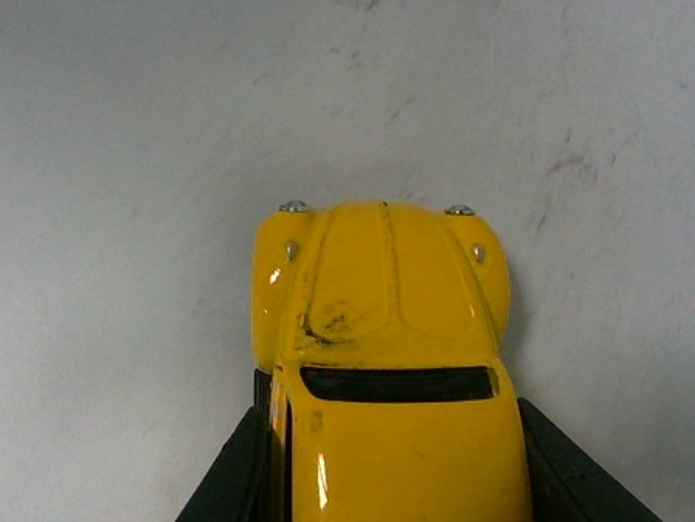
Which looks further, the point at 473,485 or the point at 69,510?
the point at 69,510

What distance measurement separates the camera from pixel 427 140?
13.4 centimetres

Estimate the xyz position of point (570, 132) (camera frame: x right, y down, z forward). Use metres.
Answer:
(0.049, -0.028, 0.141)

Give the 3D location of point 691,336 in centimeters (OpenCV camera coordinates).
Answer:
(7.2, 1.6, 13.4)

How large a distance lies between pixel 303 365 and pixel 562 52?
104mm

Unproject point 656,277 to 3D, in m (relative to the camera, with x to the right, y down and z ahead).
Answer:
(0.066, 0.004, 0.136)

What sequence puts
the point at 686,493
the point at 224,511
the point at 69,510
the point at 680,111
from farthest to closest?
the point at 680,111 → the point at 686,493 → the point at 69,510 → the point at 224,511

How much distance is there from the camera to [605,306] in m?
0.132

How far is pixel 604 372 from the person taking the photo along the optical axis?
0.419 feet

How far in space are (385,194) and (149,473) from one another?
0.070 metres

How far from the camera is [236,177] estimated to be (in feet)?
0.404

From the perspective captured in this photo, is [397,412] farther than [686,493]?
No

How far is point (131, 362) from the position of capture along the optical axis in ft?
0.361

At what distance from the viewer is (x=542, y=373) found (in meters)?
0.125

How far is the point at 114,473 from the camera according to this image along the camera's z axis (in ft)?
0.344

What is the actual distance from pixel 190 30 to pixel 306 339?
77mm

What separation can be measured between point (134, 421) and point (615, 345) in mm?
97

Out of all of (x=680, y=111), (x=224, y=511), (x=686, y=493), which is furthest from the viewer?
(x=680, y=111)

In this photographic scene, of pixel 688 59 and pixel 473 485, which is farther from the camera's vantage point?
pixel 688 59

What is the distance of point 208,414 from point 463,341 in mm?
47

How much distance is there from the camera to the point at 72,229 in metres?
0.115

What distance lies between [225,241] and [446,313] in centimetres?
4.6

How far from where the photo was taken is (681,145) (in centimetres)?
14.7
